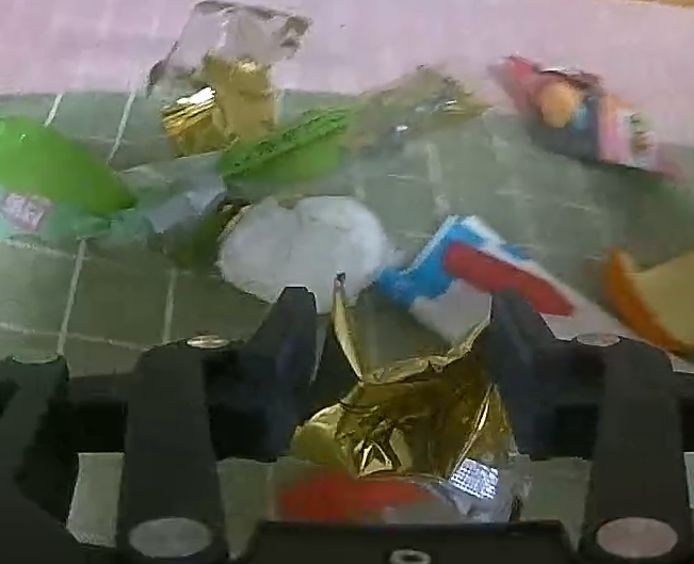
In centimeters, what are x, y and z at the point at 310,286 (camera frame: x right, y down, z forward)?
(-1.0, 0.1, 22.5)

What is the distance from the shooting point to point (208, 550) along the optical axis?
0.064 m

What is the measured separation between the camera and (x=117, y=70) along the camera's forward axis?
1.016 feet

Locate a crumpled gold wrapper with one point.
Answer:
(404,414)

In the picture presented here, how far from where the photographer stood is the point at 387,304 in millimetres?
247

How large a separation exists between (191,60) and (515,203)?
5.34 inches

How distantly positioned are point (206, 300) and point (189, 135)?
0.058 meters

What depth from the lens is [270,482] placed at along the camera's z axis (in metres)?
0.200

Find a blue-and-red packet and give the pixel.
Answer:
(479, 275)

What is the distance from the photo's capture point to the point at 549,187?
0.299 m

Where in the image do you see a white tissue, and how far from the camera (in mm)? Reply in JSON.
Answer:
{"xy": [308, 243], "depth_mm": 229}

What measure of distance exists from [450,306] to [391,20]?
18.5 centimetres

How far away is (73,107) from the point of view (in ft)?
0.948

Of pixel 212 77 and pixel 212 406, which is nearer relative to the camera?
pixel 212 406

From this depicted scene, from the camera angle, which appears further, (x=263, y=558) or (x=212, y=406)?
(x=212, y=406)

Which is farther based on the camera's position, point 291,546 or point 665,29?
point 665,29

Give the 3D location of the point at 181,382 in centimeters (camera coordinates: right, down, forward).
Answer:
(-1.9, 1.2, 9.3)

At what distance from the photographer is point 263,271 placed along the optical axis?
22.6cm

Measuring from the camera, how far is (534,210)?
11.33 inches

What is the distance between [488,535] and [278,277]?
165 millimetres

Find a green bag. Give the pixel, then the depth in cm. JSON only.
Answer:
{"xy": [20, 179], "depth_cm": 21.2}
